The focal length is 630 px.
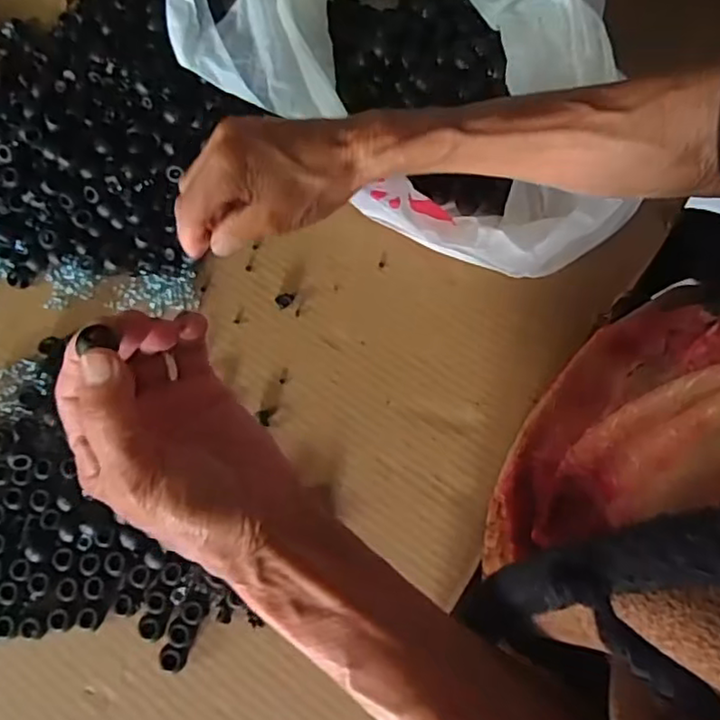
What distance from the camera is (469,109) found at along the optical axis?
32.9 centimetres

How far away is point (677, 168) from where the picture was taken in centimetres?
33.3

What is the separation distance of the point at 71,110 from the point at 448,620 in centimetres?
37.7

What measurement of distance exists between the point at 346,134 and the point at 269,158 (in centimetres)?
4.3

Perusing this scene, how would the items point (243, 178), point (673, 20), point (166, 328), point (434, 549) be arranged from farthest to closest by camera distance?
point (673, 20), point (434, 549), point (243, 178), point (166, 328)

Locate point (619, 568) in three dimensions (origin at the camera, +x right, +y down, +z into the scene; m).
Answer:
(0.086, 0.067, 0.221)

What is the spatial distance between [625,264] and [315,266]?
8.55 inches

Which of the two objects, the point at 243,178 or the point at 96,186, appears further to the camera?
the point at 96,186

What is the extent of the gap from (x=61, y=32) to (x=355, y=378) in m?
0.339

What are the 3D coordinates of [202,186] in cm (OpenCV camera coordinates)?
(-8.3, -9.3, 31.7)

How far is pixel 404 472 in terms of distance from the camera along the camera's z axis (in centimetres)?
40.1

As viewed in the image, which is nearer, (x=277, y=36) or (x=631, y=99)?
(x=631, y=99)

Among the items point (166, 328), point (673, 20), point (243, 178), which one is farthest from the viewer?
point (673, 20)

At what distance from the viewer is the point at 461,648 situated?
301mm

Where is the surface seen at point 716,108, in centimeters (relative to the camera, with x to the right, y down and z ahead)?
(18.3, -13.0, 31.1)

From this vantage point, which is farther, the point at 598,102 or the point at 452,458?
the point at 452,458

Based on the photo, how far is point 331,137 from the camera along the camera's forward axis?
1.035ft

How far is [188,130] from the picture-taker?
1.377ft

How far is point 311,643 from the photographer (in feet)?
0.905

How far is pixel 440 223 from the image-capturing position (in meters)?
0.381

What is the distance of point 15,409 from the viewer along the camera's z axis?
392mm

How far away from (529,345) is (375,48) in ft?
0.746

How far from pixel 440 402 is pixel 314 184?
168mm
